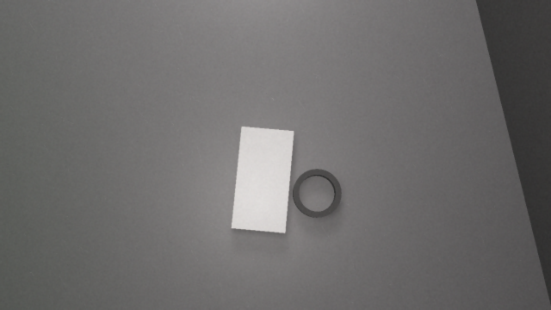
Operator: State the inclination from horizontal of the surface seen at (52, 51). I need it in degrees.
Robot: about 0°
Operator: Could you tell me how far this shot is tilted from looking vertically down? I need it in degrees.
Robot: about 8°
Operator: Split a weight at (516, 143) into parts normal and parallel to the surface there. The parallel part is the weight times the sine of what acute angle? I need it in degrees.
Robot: about 90°
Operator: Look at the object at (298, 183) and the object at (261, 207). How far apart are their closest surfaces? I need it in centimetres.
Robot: about 0.9 cm
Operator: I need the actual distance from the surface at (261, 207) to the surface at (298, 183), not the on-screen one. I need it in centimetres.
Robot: about 9.1 cm
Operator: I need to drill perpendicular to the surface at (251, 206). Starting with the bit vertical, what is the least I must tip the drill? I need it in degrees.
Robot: about 0°
